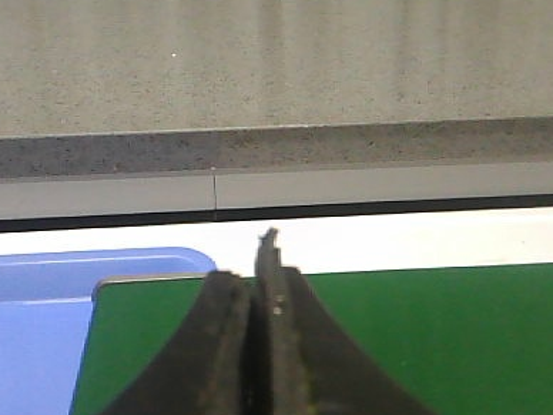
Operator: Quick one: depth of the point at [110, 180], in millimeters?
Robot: 609 mm
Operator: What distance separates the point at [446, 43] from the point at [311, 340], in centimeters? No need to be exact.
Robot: 74 cm
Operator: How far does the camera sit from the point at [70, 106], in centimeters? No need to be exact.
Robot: 63 cm
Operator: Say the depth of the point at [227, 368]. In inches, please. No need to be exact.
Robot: 3 in
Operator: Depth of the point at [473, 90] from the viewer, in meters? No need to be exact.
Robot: 0.66 m
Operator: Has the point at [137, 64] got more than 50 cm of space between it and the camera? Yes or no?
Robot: yes
